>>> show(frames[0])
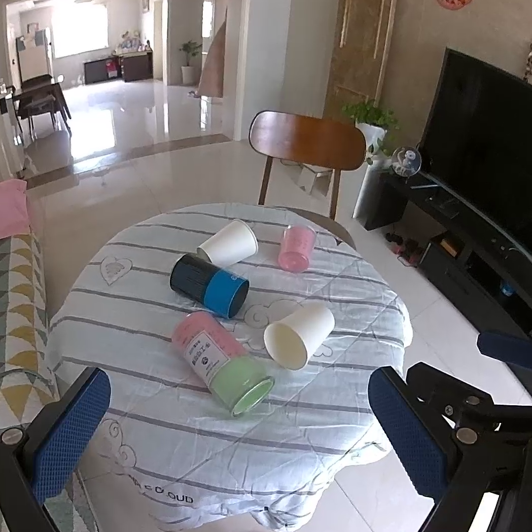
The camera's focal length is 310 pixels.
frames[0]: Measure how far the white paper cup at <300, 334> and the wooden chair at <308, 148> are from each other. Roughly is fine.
approx. 90 centimeters
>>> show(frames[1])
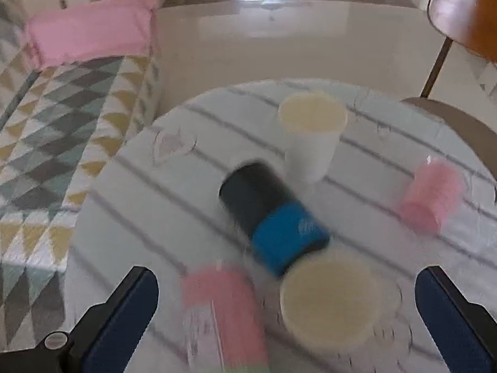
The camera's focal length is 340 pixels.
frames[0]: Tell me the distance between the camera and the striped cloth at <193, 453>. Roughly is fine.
approx. 32 centimeters
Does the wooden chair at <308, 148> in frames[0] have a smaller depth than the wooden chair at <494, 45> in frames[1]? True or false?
false
